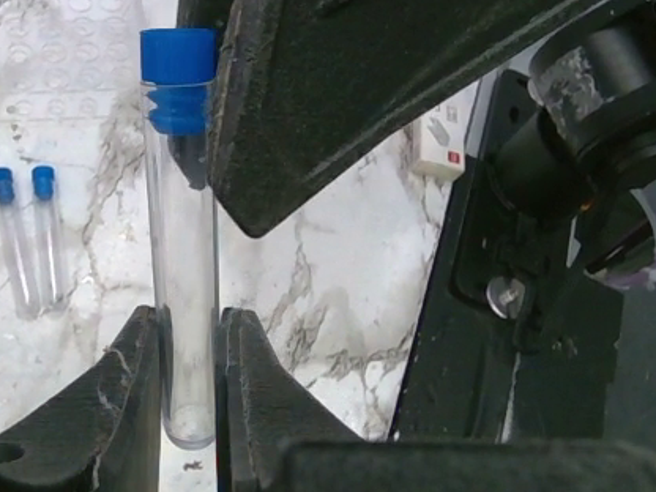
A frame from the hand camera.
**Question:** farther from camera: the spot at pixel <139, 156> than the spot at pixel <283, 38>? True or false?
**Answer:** True.

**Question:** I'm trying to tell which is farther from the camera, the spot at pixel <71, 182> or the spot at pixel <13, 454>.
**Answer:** The spot at pixel <71, 182>.

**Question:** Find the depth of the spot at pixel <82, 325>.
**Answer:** 13.6 inches.

